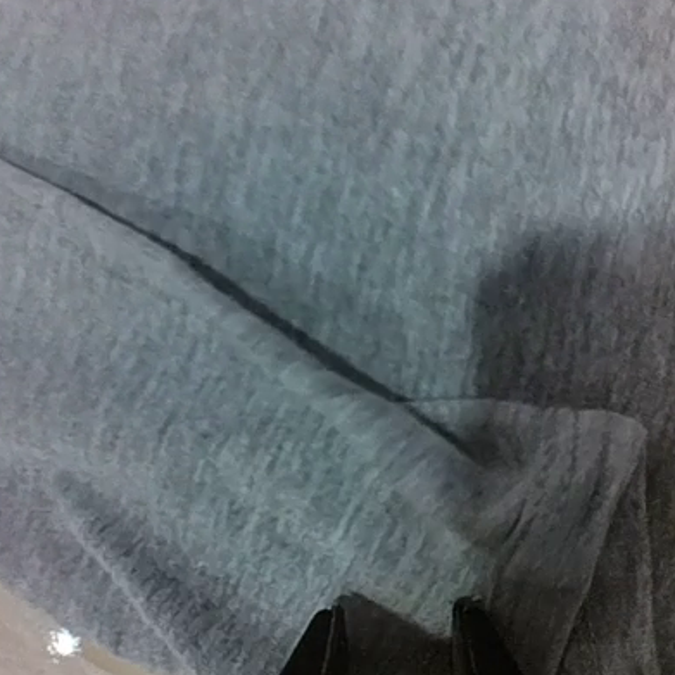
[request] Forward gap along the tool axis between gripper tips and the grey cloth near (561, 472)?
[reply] 0.006 metres
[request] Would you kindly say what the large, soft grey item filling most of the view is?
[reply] A piece of grey fabric
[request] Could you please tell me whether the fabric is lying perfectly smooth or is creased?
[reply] Creased, with folds
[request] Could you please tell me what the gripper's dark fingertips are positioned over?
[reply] The dark fingertips are over a grey cloth.
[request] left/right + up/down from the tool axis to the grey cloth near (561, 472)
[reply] right 0.025 metres and up 0.031 metres
